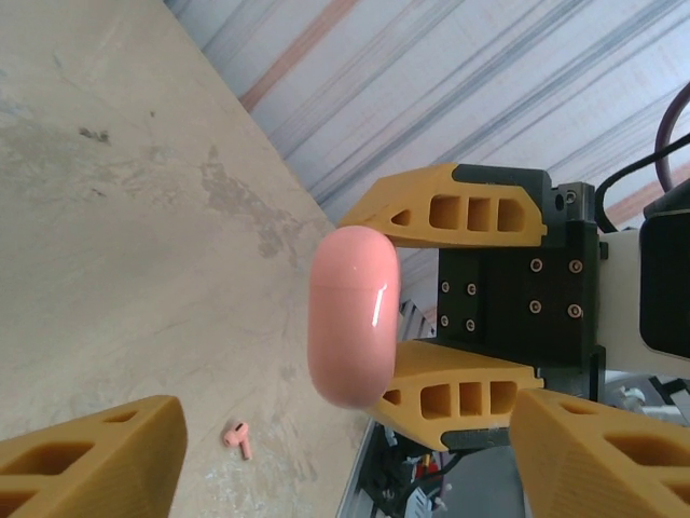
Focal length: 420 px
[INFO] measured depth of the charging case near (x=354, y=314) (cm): 9.0
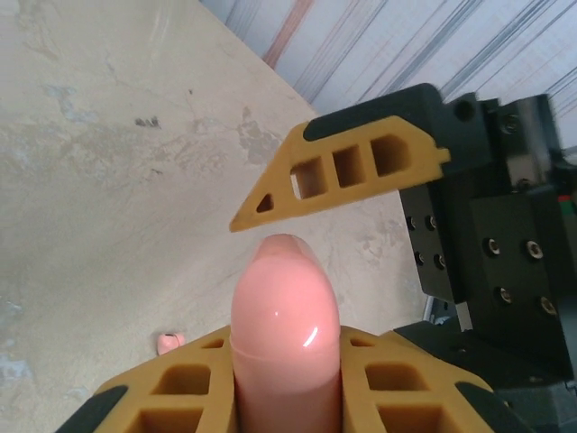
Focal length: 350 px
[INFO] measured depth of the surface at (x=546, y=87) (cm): 54.2
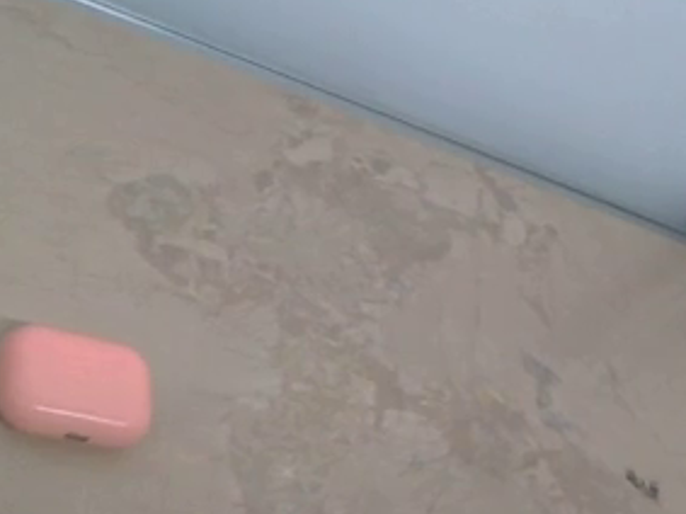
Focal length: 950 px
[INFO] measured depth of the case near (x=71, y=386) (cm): 34.5
